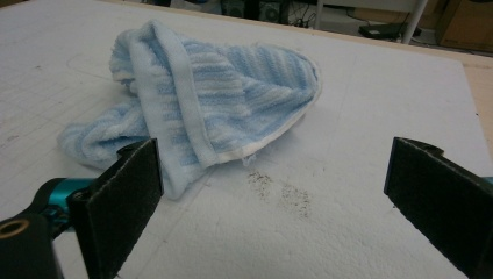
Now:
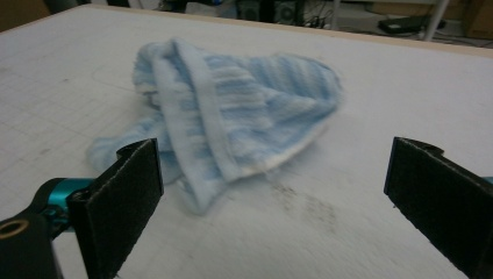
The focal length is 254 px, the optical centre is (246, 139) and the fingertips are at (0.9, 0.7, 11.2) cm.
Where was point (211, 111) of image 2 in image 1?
[189, 96]
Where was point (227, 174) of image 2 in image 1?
[204, 161]
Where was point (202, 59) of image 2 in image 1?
[181, 44]
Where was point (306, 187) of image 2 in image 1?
[282, 174]
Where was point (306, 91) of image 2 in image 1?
[284, 80]
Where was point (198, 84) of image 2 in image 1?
[175, 67]
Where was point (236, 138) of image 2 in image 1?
[213, 124]
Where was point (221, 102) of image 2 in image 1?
[199, 88]
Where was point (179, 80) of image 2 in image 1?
[156, 64]
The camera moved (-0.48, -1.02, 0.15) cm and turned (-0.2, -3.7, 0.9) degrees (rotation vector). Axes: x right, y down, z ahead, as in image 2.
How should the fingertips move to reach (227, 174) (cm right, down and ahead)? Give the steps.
Same point in image 1: (204, 161)
Lens distortion: small
Without the rotation = (204, 161) rotated by (0.2, 3.7, -0.9) degrees = (221, 160)
Parallax in y = 160 − 174 = -14 px
Pixels from centre = 160 − 139 = 21 px
Depth = (focal length × move down − pixels from centre × move ahead) ÷ parallax = (254 × (-1.02) − 21 × 0.15) ÷ (-14) = (-259.08 − 3.15) ÷ (-14) = -262.23 ÷ (-14) = 18.7 cm
Right of the camera = (x − centre x) × depth ÷ focal length = (227 − 246) × 18.7 ÷ 254 = -1.4 cm
Down from the camera = (y − centre y) × depth ÷ focal length = (174 − 139) × 18.7 ÷ 254 = 2.6 cm
Offset = (right, down, depth) − fingertips = (-1.4, 2.6, 18.7) − (0.9, 0.7, 11.2) = (-2.3, 1.9, 7.5) cm
Between the fingers? no
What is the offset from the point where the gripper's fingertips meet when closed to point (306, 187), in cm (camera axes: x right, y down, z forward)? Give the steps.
Same point in image 1: (282, 174)
Lens distortion: small
Without the rotation = (282, 174) rotated by (0.2, 3.7, -0.9) degrees = (299, 173)
Parallax in y = 173 − 187 = -14 px
Pixels from centre = 173 − 139 = 34 px
Depth = (focal length × move down − pixels from centre × move ahead) ÷ parallax = (254 × (-1.02) − 34 × 0.15) ÷ (-14) = (-259.08 − 5.1) ÷ (-14) = -264.18 ÷ (-14) = 18.9 cm
Right of the camera = (x − centre x) × depth ÷ focal length = (306 − 246) × 18.9 ÷ 254 = 4.5 cm
Down from the camera = (y − centre y) × depth ÷ focal length = (187 − 139) × 18.9 ÷ 254 = 3.6 cm
Offset = (right, down, depth) − fingertips = (4.5, 3.6, 18.9) − (0.9, 0.7, 11.2) = (3.6, 2.9, 7.7) cm
Between the fingers? no
